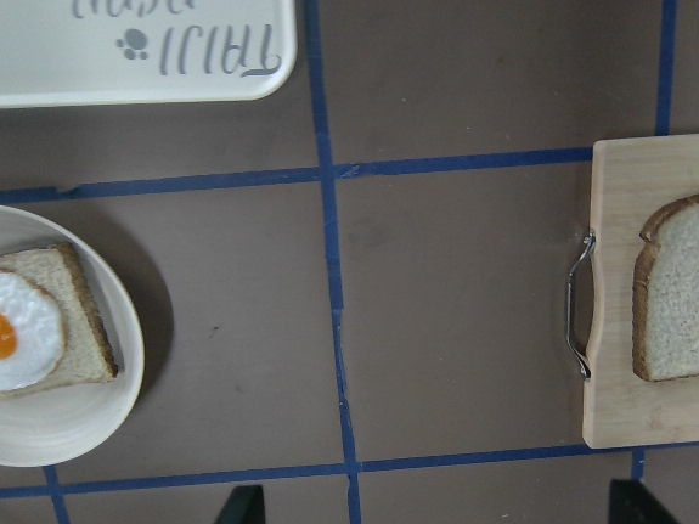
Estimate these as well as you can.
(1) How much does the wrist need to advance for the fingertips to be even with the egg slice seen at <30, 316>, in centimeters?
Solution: About 23.8 cm.
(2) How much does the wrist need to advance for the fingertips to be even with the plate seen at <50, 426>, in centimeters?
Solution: About 27.5 cm.
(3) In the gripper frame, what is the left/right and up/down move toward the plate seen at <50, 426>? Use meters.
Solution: Move the gripper 0.281 m left and 0.079 m down.
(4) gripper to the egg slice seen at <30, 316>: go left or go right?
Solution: Left, judging by the image.
